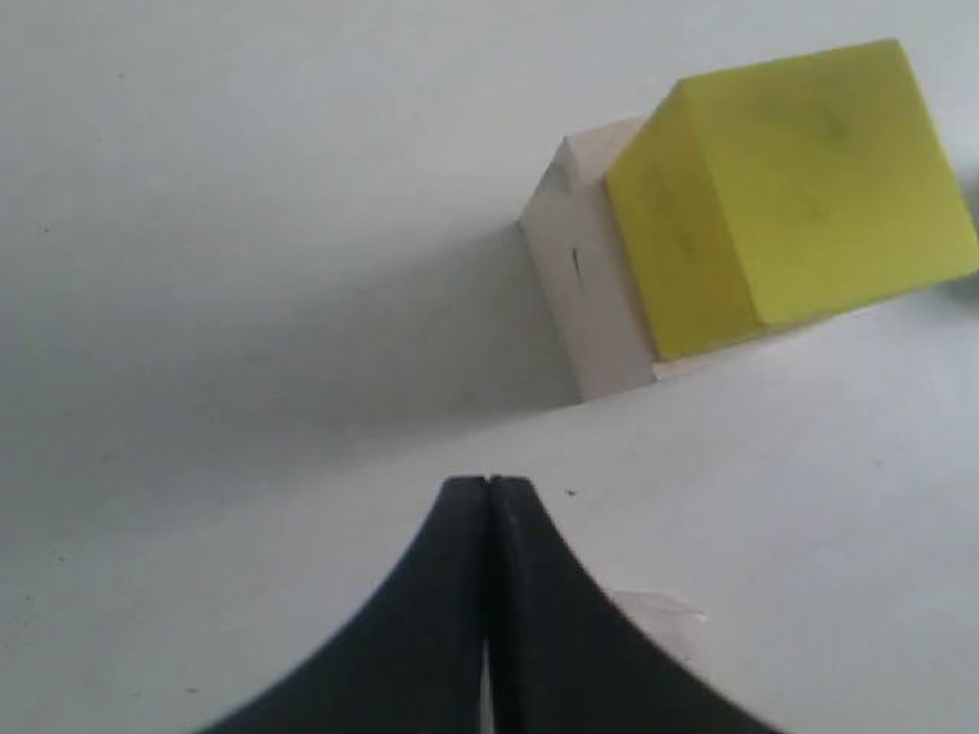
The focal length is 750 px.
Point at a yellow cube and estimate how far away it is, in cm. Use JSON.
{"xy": [783, 194], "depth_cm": 17.3}
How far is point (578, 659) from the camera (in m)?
0.070
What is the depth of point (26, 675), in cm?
25.1
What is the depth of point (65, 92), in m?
0.294
